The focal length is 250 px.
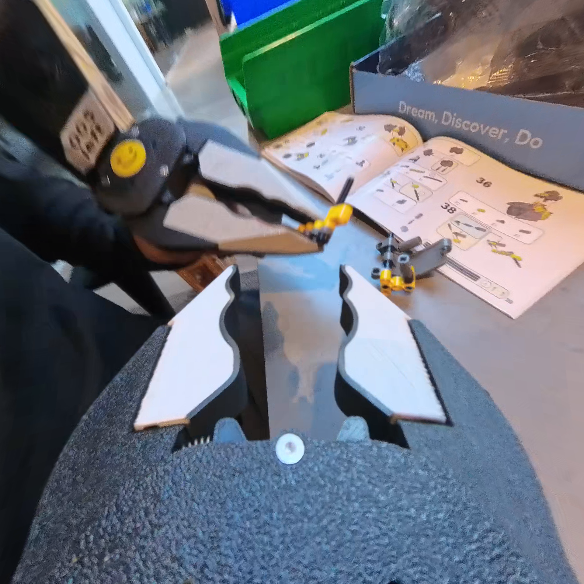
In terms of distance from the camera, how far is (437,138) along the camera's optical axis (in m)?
0.26

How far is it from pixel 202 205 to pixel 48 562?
15.2 centimetres

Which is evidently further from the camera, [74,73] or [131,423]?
[74,73]

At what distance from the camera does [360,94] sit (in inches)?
12.56

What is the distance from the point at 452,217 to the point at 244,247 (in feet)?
0.60

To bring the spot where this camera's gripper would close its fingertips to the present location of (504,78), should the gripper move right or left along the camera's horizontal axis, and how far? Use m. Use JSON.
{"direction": "right", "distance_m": 0.183}

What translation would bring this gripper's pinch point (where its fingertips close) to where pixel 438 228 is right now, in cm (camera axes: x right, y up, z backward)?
(12.5, 4.0, -5.5)

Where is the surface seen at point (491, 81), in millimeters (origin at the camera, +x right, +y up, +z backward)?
(174, 184, -214)

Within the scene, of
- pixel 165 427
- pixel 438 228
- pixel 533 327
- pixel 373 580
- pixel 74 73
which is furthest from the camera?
pixel 438 228

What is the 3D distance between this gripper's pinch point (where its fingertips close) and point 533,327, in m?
0.16

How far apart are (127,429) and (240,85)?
1.803 feet

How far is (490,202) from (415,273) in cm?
10.0

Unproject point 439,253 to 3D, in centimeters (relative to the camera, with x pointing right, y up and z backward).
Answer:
(10.8, 2.8, -17.9)

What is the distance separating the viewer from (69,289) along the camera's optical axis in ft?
0.77

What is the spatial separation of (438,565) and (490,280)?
0.19 meters

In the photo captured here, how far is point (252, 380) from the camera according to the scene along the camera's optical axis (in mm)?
227

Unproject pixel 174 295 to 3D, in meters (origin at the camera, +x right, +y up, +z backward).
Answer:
(-0.623, -0.017, -1.298)

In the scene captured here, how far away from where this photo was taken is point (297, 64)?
325 mm

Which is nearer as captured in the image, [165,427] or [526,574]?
[526,574]

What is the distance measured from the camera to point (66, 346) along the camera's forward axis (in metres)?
0.19

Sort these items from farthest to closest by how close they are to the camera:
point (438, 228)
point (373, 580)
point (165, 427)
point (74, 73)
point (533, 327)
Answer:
point (438, 228)
point (533, 327)
point (74, 73)
point (165, 427)
point (373, 580)

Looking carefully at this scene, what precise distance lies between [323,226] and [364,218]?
0.13 meters

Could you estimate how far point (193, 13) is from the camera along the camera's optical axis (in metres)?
4.37

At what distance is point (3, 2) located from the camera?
0.297 feet

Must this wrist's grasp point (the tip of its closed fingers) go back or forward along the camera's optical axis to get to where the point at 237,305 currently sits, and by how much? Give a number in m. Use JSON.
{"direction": "forward", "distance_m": 0.078}

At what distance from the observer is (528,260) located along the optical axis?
0.18 meters
